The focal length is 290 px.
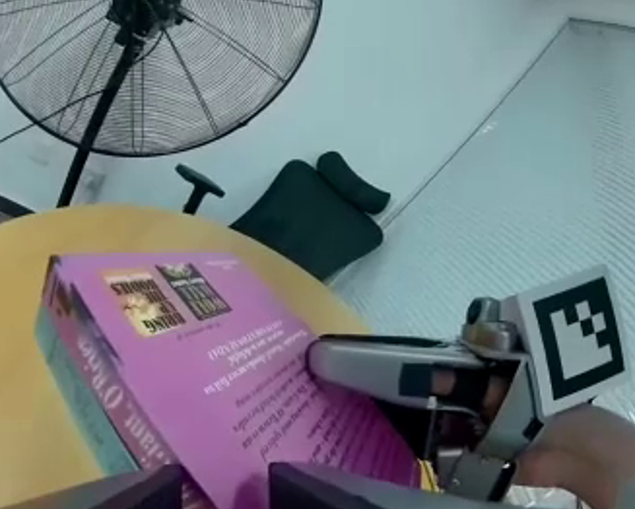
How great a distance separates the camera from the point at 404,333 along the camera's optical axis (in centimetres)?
96.5

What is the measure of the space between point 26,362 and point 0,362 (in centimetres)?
1.5

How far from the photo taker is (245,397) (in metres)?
0.126

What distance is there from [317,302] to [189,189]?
0.905 meters

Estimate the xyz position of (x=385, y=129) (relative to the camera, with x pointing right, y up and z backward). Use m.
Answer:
(0.296, 0.525, -1.282)

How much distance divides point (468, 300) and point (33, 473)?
1.003 meters

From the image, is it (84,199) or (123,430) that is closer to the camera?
(123,430)

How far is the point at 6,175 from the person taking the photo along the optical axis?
2.696 feet

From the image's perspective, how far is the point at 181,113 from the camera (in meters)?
0.624

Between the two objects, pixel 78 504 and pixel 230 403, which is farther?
pixel 230 403

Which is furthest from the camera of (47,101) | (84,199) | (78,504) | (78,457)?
(84,199)

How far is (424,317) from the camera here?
950 mm

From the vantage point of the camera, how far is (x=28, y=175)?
0.870 m

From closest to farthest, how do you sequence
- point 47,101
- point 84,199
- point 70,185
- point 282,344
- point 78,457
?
point 78,457 < point 282,344 < point 47,101 < point 70,185 < point 84,199

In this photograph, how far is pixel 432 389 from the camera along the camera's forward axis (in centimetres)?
14.8

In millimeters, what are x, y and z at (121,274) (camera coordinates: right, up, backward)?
(-95, -6, -123)

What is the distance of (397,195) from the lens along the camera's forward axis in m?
1.341

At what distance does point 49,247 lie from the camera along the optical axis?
17.5cm

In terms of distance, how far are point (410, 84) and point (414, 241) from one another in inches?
25.69

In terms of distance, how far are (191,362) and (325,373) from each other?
0.258 ft

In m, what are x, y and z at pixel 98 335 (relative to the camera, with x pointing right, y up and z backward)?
(-0.092, -0.031, -0.098)

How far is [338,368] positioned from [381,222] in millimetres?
1178

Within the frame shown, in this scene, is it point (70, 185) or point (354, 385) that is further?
point (70, 185)
